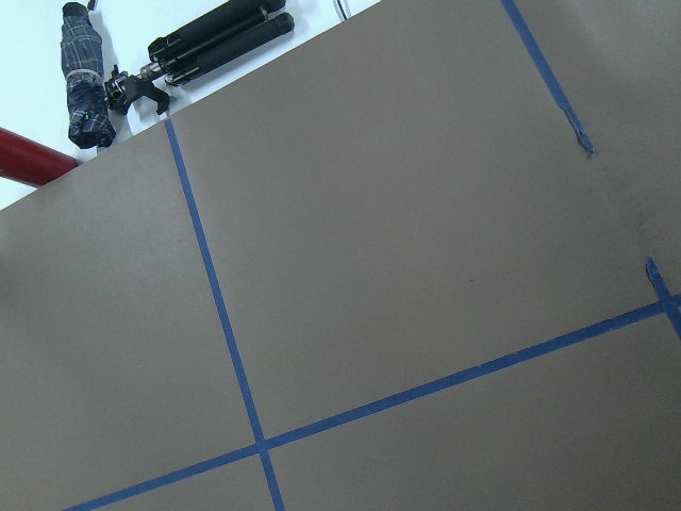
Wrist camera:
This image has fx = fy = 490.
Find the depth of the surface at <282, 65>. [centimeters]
56.7

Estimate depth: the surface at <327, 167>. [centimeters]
53.2

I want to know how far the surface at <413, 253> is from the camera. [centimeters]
49.0

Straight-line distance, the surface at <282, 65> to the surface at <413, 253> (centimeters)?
26.9

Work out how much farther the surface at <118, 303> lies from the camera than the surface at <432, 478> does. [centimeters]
13.0

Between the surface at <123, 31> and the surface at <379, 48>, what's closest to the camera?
surface at <379, 48>

